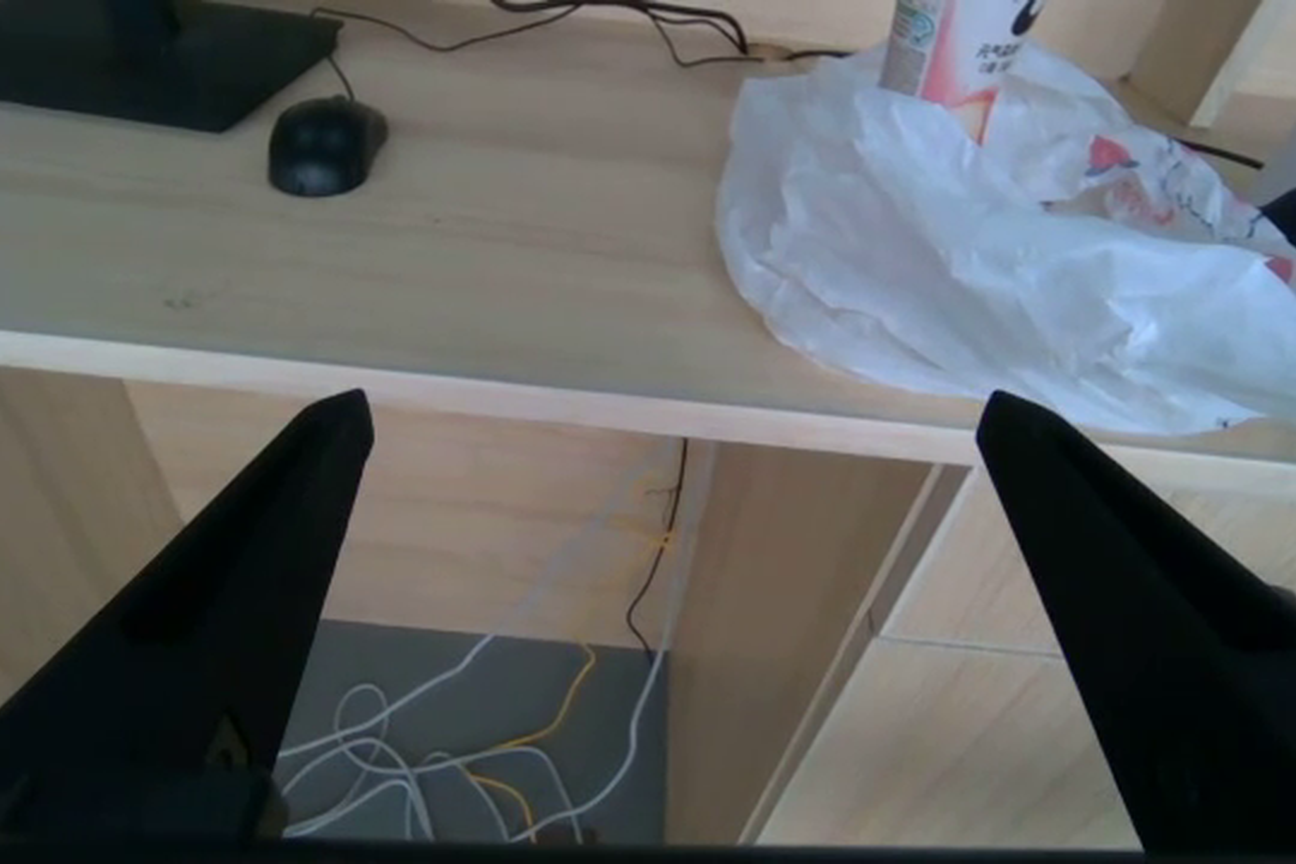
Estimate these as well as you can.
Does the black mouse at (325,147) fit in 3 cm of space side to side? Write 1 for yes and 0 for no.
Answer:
0
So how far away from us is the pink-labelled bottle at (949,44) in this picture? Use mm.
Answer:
Around 345 mm.
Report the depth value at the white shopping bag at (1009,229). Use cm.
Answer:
The depth is 25.5 cm.
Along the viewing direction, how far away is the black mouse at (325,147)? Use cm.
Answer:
Roughly 39.9 cm.
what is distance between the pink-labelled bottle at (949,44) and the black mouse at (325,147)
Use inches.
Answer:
I get 11.9 in.
